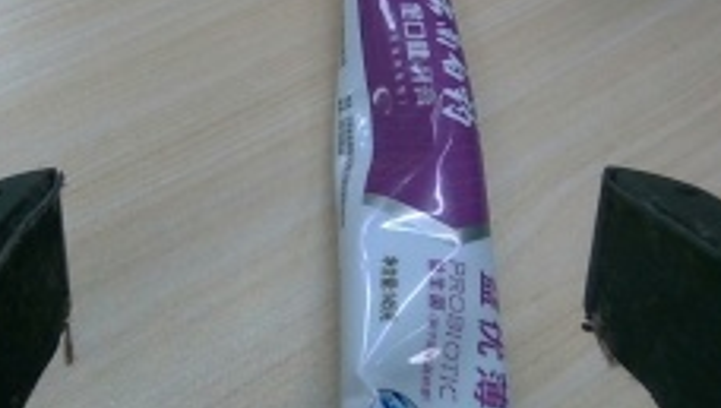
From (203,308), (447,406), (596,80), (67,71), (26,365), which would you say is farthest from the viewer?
(596,80)

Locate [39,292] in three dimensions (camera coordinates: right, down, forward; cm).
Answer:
(-4.0, 1.1, 8.2)

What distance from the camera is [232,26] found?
0.218 metres

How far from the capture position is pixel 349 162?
176 mm

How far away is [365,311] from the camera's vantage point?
144mm

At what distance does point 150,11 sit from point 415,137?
0.107 metres

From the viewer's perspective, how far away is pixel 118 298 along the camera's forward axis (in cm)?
15.9

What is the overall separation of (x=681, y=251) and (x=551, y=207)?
10.8 cm

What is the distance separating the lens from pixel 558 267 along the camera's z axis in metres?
0.181

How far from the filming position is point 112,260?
164 mm

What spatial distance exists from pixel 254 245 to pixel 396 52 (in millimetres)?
64

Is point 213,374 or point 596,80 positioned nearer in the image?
point 213,374

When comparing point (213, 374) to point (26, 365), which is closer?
point (26, 365)

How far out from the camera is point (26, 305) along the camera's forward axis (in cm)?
7.8

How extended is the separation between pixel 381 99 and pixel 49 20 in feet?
0.378

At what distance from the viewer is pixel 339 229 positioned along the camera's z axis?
0.549 ft

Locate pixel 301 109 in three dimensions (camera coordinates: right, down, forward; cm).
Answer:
(-1.8, -2.8, 20.1)

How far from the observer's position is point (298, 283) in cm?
16.9

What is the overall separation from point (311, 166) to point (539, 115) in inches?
2.82

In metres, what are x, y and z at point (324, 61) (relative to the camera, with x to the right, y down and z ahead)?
(-0.012, -0.045, 0.214)

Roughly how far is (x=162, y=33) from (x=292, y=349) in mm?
113

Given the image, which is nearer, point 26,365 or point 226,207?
point 26,365

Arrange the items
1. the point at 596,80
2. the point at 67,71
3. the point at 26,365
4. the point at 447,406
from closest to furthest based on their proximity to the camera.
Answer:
the point at 26,365
the point at 447,406
the point at 67,71
the point at 596,80
